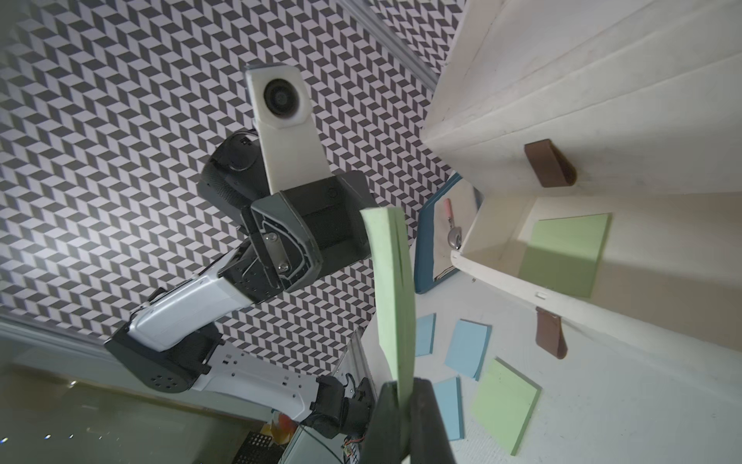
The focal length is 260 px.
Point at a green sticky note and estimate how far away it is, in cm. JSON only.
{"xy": [565, 245], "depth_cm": 25.2}
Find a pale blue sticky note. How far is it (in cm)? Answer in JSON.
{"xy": [465, 358], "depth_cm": 40.5}
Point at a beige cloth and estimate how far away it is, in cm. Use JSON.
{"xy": [460, 194], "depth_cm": 62.7}
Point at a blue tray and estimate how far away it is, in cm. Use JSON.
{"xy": [423, 245], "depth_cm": 67.7}
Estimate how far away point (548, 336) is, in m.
0.195
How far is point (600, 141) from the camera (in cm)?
13.9
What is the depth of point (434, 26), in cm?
59.0
